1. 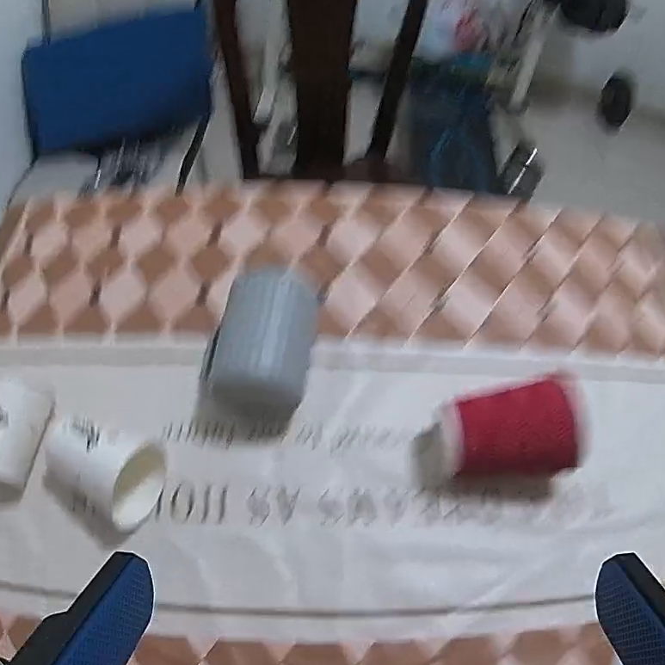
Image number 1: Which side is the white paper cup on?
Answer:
left
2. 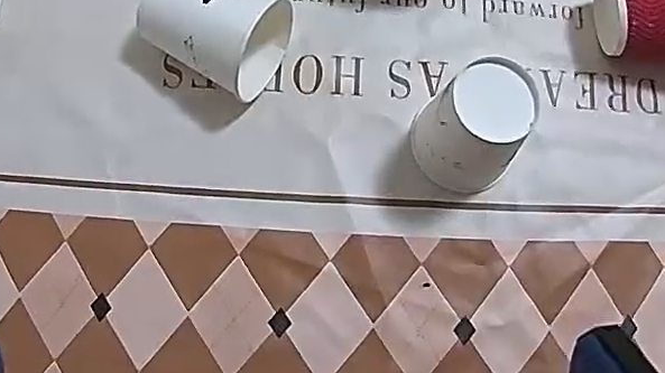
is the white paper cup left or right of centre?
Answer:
right
